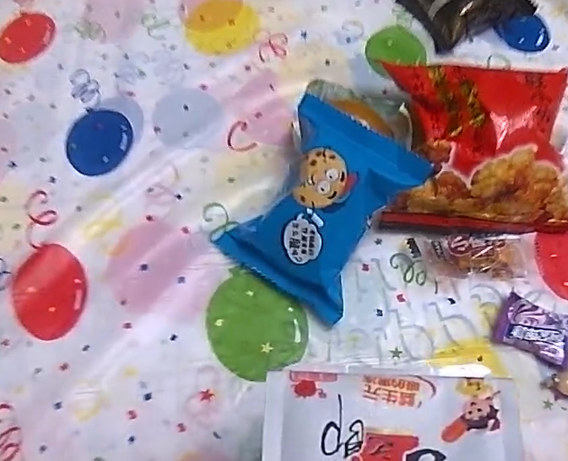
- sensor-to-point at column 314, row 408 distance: 16.0 centimetres
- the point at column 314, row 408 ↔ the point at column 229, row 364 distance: 11.9 centimetres
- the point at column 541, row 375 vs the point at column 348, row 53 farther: the point at column 348, row 53
